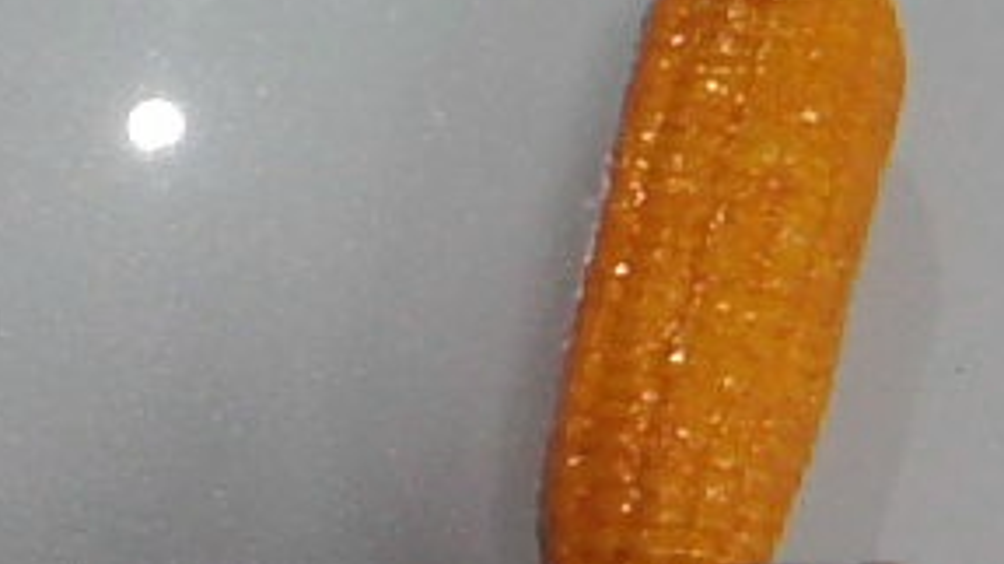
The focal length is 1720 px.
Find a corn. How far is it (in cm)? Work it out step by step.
Position in the image: (767, 85)
Opposite edges: (587, 280), (838, 342)
Size in the image = √((838 - 587)² + (342 - 280)²) = 259 px
Actual size ≈ 4.0 cm
Distance = focal length × actual size / size in the image = 1720 × 4.0 / 259 = 26.6 cm
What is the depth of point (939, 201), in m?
0.317
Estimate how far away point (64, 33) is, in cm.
34.6
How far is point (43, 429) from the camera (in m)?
0.308
